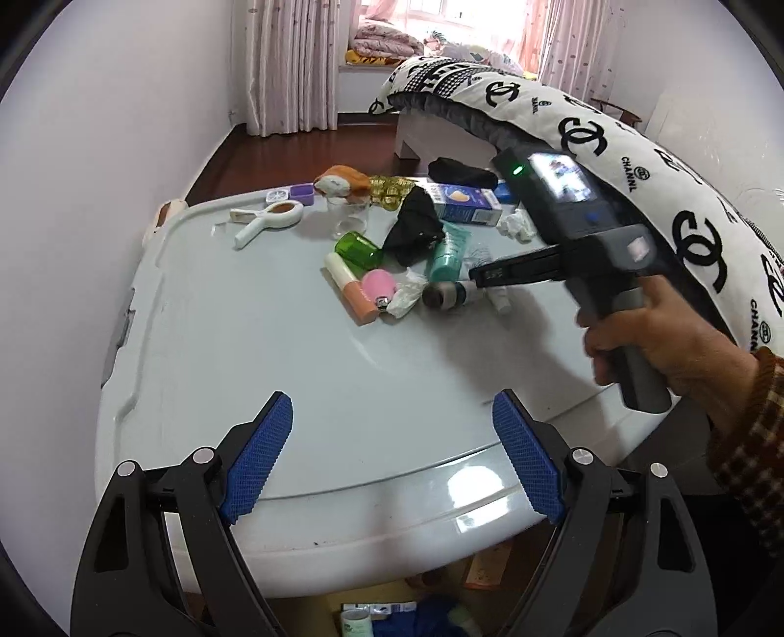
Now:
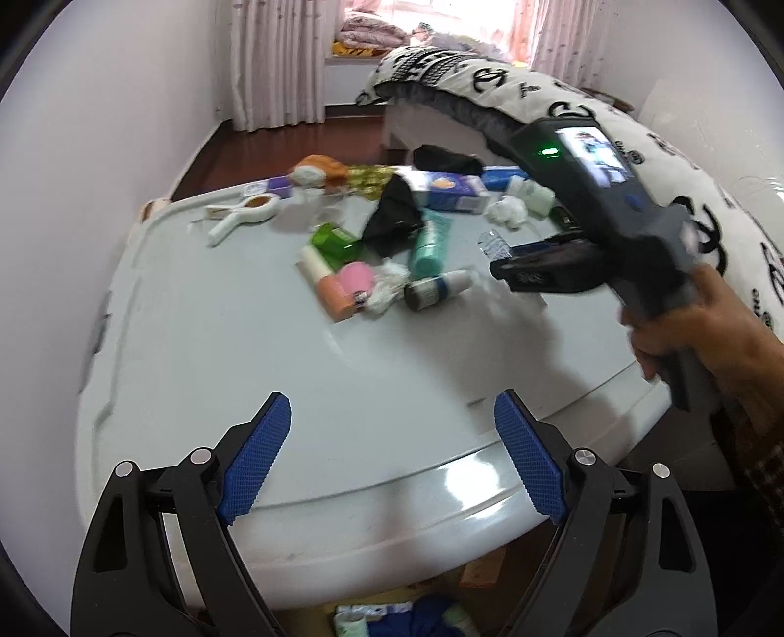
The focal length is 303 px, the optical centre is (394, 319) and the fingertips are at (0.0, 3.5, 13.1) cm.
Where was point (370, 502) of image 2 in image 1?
[370, 497]
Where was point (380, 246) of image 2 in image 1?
[401, 255]
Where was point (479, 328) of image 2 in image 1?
[495, 333]
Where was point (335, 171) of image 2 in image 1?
[359, 182]
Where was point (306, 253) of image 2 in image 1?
[331, 259]
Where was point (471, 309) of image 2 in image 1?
[487, 316]
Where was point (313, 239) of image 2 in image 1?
[337, 247]
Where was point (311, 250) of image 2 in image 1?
[336, 256]
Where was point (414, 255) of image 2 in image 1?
[432, 264]
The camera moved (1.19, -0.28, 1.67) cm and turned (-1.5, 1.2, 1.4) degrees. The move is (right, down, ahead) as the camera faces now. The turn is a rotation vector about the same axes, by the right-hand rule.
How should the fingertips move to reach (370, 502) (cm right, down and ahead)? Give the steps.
Match in image 1: (370, 497)
Lens distortion: too large to triangulate
Depth ≈ 15.6 cm
Right of the camera ≈ -1.5 cm
Down from the camera ≈ 10.9 cm
From the fingertips = (right, down, depth) − fingertips = (-1.5, 10.9, 15.6) − (0.0, 3.5, 13.1) = (-1.5, 7.4, 2.5) cm
Between the fingers? no
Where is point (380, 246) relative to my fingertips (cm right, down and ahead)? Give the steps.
Match in image 1: (401, 255)
Lens distortion: small
Corrected for the turn = (401, 255) rotated by (1.5, -1.2, -1.4) degrees = (393, 247)
Disparity in x = 393 − 380 = 13 px
Pixels from centre = 393 − 394 = -1 px
Depth = (focal length × move right − pixels from centre × move ahead) ÷ disparity = (303 × 1.19 − (-1) × 1.67) ÷ 13 = (360.57 − (-1.67)) ÷ 13 = 362.24 ÷ 13 = 27.9 cm
Right of the camera = (x − centre x) × depth ÷ focal length = (380 − 394) × 27.9 ÷ 303 = -1.3 cm
Down from the camera = (y − centre y) × depth ÷ focal length = (246 − 319) × 27.9 ÷ 303 = -6.7 cm
From the fingertips = (right, down, depth) − fingertips = (-1.3, -6.7, 27.9) − (0.0, 3.5, 13.1) = (-1.3, -10.2, 14.8) cm
Between the fingers? no
